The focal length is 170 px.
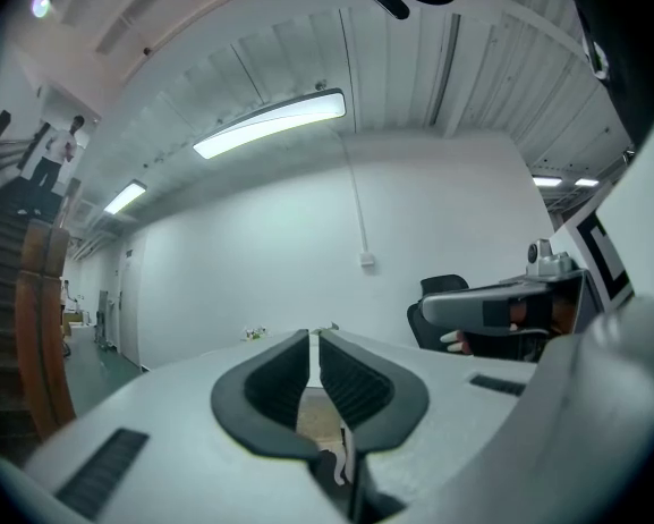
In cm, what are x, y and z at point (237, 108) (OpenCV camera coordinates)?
(-75.0, -130.1, 101.4)

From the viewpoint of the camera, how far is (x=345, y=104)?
860mm

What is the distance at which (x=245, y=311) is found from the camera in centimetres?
132.6

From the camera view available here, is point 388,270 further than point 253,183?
No

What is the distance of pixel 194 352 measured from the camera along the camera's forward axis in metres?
1.349

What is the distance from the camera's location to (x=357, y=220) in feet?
4.234

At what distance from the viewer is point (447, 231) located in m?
1.153

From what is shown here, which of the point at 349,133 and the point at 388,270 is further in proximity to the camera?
the point at 349,133

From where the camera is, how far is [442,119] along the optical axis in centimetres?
119.4

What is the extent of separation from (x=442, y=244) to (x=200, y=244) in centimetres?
226.3

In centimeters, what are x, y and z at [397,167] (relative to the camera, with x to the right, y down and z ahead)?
(62.4, -81.7, 131.4)

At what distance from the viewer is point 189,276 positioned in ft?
4.965

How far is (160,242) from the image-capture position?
1.738 m

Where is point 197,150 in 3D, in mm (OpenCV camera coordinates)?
(-1029, -885, 988)

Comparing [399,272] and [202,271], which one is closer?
[399,272]

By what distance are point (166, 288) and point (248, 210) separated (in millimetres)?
1443

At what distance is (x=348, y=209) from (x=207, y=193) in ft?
5.549

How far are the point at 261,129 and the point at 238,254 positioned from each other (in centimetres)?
105.5

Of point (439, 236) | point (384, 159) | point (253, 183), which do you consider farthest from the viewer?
point (253, 183)

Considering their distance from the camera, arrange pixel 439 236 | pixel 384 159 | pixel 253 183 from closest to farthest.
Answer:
pixel 439 236, pixel 384 159, pixel 253 183

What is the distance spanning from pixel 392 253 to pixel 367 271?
226 millimetres

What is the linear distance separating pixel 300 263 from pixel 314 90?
1433 mm

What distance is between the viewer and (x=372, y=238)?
124.7cm
